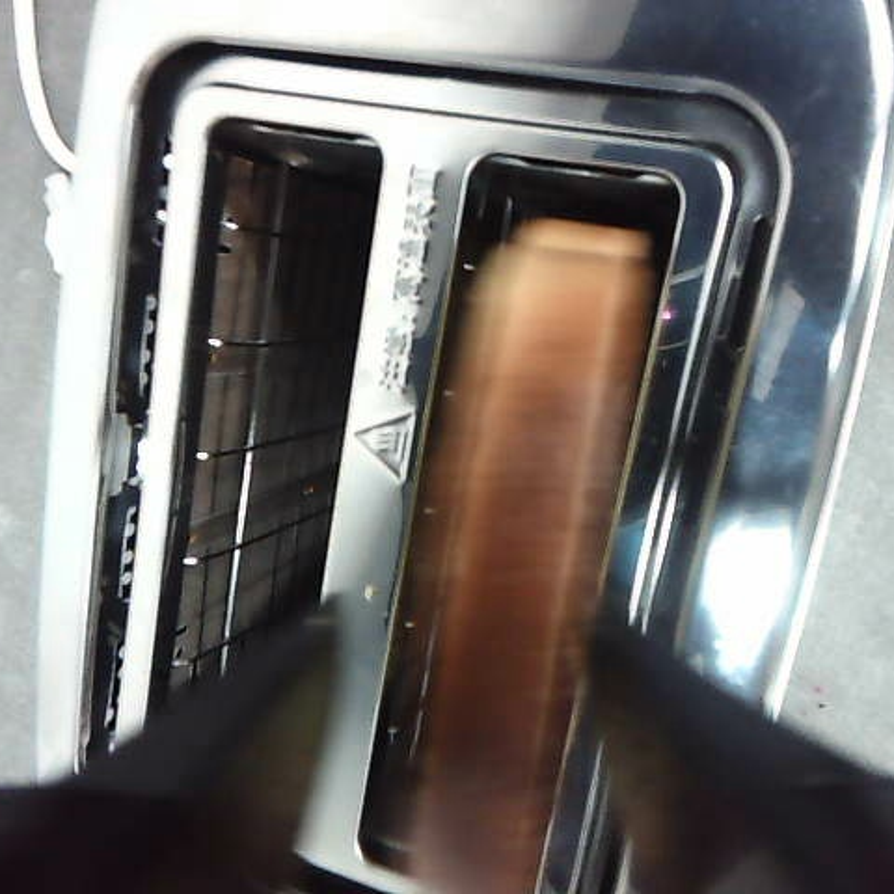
(1) Do you know how far the fingertips are from the bread seen at <524, 539>?
Solution: about 0.023 meters
